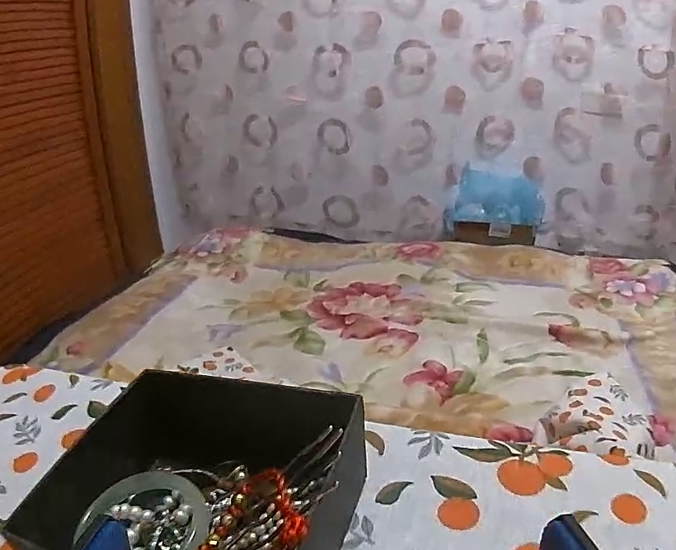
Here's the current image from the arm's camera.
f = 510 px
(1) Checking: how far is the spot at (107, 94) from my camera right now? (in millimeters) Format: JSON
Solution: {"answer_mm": 1239}
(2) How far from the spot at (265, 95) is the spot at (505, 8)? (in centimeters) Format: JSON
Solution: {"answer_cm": 103.7}
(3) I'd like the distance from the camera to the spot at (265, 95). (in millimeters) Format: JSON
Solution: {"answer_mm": 2060}
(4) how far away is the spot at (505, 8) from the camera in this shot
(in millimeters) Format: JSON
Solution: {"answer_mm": 1704}
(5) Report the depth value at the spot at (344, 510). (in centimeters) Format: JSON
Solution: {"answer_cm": 21.4}
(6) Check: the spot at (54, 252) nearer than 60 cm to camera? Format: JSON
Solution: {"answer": false}
